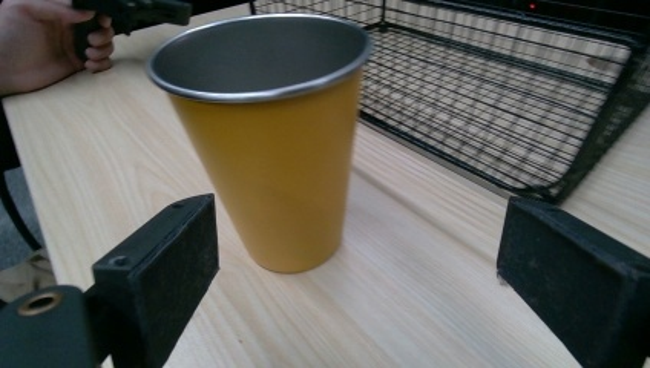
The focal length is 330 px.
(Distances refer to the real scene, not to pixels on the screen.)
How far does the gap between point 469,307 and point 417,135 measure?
0.480 ft

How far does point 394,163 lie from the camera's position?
0.818 feet

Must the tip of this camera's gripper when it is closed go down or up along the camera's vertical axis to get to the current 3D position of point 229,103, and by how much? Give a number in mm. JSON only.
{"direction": "up", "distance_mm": 31}

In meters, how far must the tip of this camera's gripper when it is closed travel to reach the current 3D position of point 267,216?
0.048

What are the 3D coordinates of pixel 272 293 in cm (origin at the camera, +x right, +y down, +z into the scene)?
(-2.7, 5.8, 17.4)

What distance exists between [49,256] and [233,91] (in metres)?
0.152

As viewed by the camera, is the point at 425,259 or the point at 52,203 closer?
the point at 425,259

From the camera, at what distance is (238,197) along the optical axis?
0.140 meters

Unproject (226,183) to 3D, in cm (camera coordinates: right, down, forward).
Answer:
(-4.0, 0.0, 13.5)

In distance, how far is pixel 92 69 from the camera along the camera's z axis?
1.297 ft

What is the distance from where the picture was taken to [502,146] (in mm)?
254

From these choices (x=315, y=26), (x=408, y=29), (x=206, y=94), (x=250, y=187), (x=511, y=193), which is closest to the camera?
(x=206, y=94)

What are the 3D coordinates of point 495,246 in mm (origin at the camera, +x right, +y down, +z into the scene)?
(98, 36, 190)

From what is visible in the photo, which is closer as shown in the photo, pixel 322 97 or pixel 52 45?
pixel 322 97

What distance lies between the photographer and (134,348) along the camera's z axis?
0.199 feet

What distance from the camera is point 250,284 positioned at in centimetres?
17.9

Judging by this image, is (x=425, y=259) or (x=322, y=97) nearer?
(x=322, y=97)

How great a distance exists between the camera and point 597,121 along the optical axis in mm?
159

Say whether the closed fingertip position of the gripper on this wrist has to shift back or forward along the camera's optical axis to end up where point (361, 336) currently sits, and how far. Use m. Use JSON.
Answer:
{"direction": "forward", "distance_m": 0.044}

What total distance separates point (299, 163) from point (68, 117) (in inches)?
12.50

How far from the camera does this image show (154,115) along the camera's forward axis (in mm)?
318

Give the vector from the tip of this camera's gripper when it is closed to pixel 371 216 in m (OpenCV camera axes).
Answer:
(0.021, 0.014, 0.098)

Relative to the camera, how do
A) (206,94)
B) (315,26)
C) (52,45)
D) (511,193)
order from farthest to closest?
(52,45), (511,193), (315,26), (206,94)

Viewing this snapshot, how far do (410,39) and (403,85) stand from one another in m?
0.138

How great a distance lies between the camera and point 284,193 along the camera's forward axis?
135mm

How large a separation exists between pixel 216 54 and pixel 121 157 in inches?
6.45

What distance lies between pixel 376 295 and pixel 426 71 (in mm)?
271
